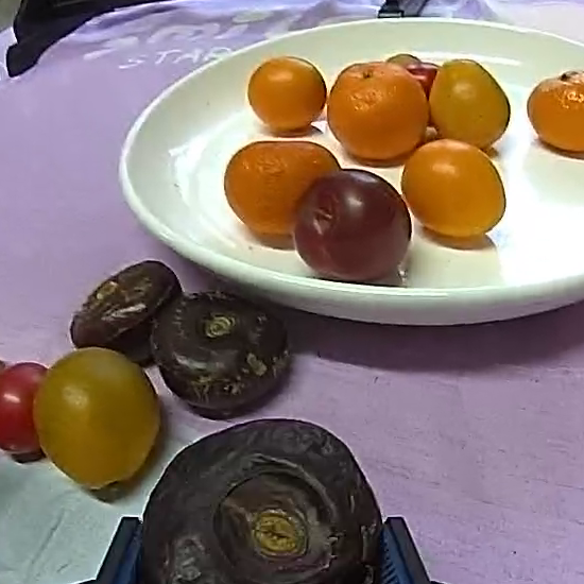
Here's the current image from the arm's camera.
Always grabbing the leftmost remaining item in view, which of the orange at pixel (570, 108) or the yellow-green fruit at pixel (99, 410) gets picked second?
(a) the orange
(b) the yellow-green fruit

a

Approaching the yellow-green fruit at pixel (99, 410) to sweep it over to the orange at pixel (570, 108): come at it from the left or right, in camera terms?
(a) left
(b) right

a

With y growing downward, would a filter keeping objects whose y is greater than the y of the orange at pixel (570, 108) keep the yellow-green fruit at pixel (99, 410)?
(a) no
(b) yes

b

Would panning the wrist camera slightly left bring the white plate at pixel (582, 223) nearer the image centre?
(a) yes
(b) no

b

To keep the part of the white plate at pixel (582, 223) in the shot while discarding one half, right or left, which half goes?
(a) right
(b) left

b

